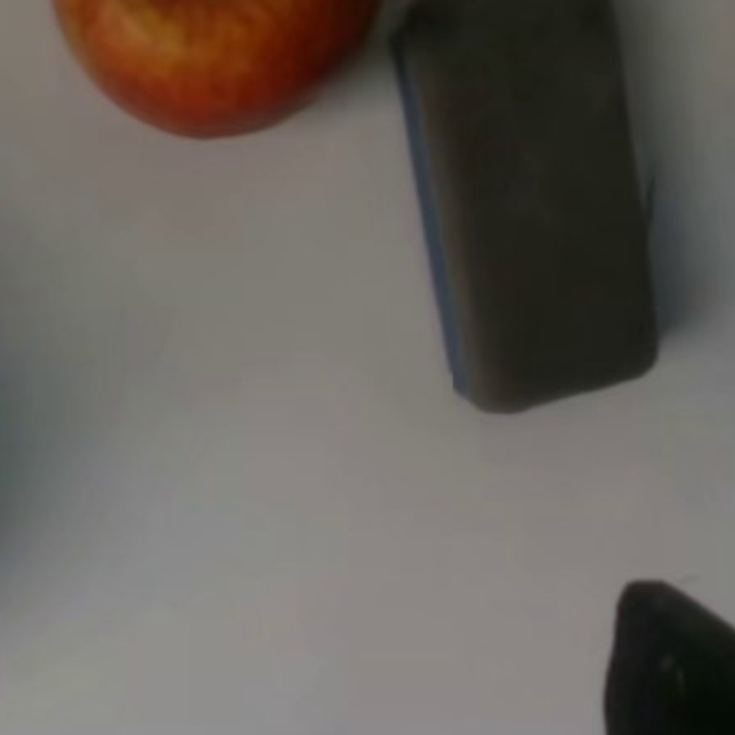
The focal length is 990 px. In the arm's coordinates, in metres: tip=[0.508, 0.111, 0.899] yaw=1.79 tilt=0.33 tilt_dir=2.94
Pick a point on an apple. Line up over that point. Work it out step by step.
Apple: pixel (210, 48)
Going straight down, the gripper lands at: (187, 444)
Gap right in the image ≈ 0.002 m
Gap up in the image ≈ 0.092 m
Image right, in the arm's axes = (cos(yaw), sin(yaw)) = (cos(1.79), sin(1.79)) = (-0.217, 0.976)
Image up, in the arm's axes = (-sin(yaw), cos(yaw)) = (-0.976, -0.217)
Move = gap right × image right + gap up × image up = 0.002 × (-0.217, 0.976) + 0.092 × (-0.976, -0.217) = (-0.090, -0.018) m
New position = tip + move = (0.508, 0.111) + (-0.090, -0.018) = (0.418, 0.093) m
Distance to move = √((-0.090)² + (-0.018)²) = 0.092 m
Lined up before moving (within 0.02 m)? 0.092 ≥ 0.02, so no
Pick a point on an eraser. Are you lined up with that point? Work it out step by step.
Eraser: pixel (530, 196)
Going straight down, the gripper lands at: (187, 444)
Gap right in the image ≈ 0.087 m
Gap up in the image ≈ 0.066 m
Image right, in the arm's axes = (cos(yaw), sin(yaw)) = (cos(1.79), sin(1.79)) = (-0.217, 0.976)
Image up, in the arm's axes = (-sin(yaw), cos(yaw)) = (-0.976, -0.217)
Move = gap right × image right + gap up × image up = 0.087 × (-0.217, 0.976) + 0.066 × (-0.976, -0.217) = (-0.083, 0.071) m
New position = tip + move = (0.508, 0.111) + (-0.083, 0.071) = (0.425, 0.182) m
Distance to move = √((-0.083)² + 0.071²) = 0.109 m
Lined up (within 0.02 m)? 0.109 ≥ 0.02, so no
